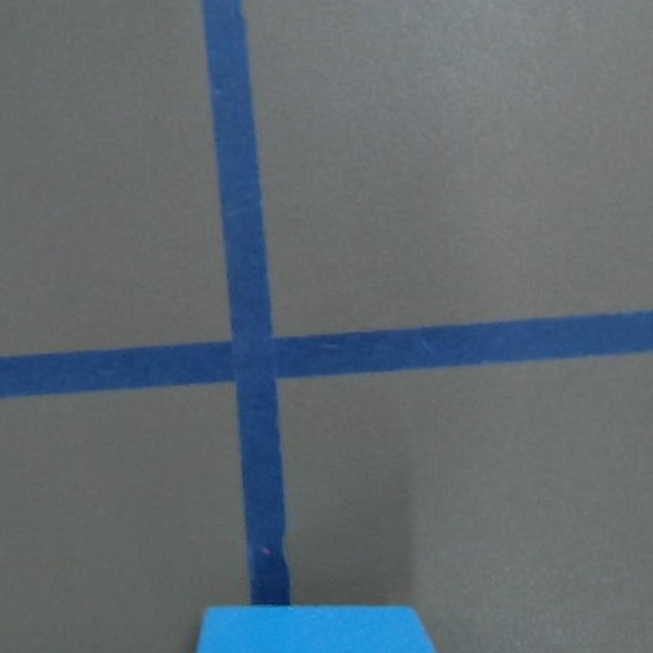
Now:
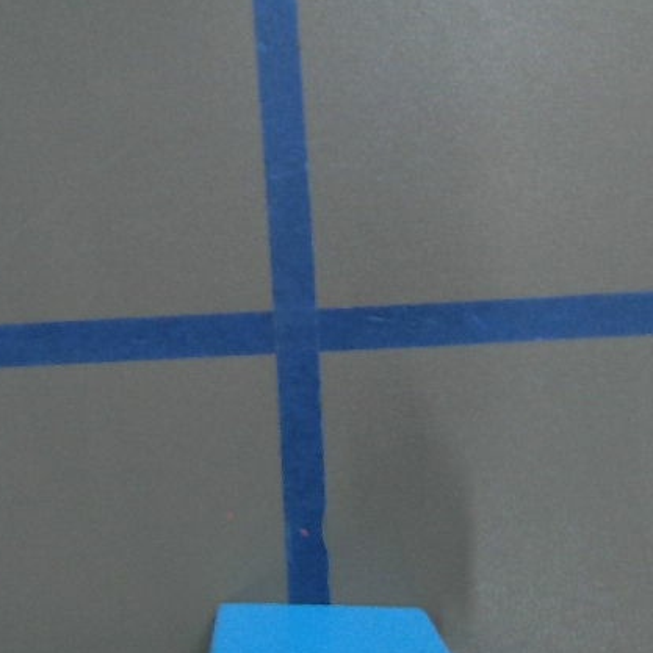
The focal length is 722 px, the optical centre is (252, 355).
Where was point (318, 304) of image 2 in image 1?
[274, 333]
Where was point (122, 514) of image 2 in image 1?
[94, 536]
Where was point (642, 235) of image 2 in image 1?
[583, 261]
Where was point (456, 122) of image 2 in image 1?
[402, 158]
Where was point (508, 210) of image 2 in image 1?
[453, 240]
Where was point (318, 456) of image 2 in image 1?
[278, 478]
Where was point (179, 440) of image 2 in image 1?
[145, 465]
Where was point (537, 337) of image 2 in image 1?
[485, 361]
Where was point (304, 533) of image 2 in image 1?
[266, 552]
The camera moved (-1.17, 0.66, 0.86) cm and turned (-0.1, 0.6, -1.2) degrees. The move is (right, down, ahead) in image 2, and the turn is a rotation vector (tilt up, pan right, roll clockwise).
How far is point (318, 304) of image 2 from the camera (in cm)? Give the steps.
Same point in image 1: (274, 333)
Lens distortion: small
Corrected for the turn = (274, 333) rotated by (0.1, -0.6, 1.2) degrees = (267, 332)
Shift in x = 267 - 318 = -51 px
Pixels from centre = 267 - 252 = 15 px
Depth = (focal length * move right - pixels from centre * move ahead) / shift = (722 * (-1.17) - 15 * 0.86) / (-51) = (-844.74 - 12.9) / (-51) = -857.64 / (-51) = 16.8 cm
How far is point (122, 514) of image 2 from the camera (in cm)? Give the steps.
Same point in image 1: (94, 536)
Lens distortion: small
Corrected for the turn = (94, 536) rotated by (0.1, -0.6, 1.2) degrees = (82, 532)
Shift in x = 82 - 122 = -40 px
Pixels from centre = 82 - 252 = -170 px
Depth = (focal length * move right - pixels from centre * move ahead) / shift = (722 * (-1.17) - (-170) * 0.86) / (-40) = (-844.74 - (-146.2)) / (-40) = -698.54 / (-40) = 17.5 cm
